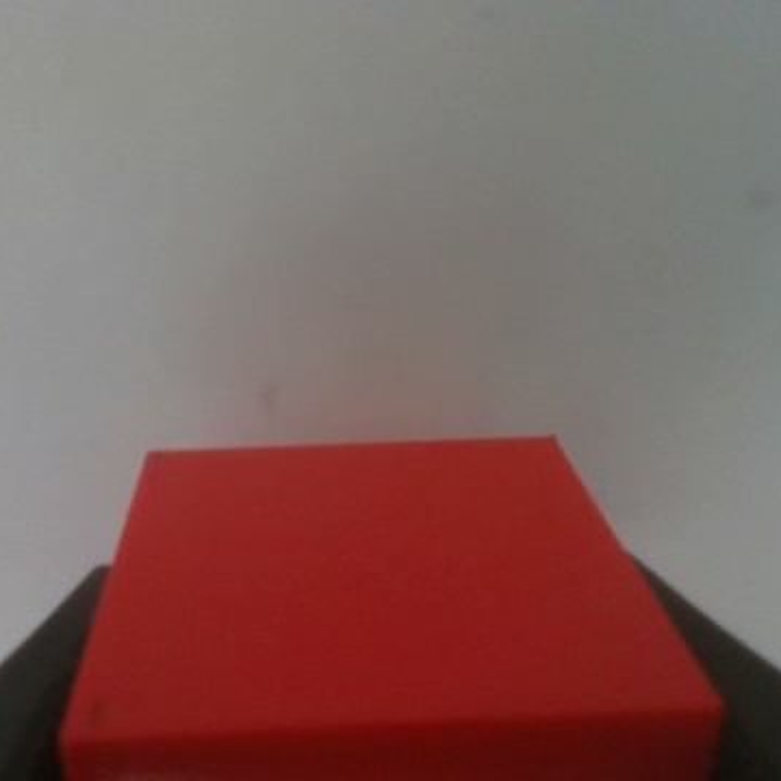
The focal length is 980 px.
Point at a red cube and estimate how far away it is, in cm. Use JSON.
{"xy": [378, 619], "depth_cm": 9.1}
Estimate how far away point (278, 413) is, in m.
0.150
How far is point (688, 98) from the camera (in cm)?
13.4
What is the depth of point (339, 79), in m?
0.133
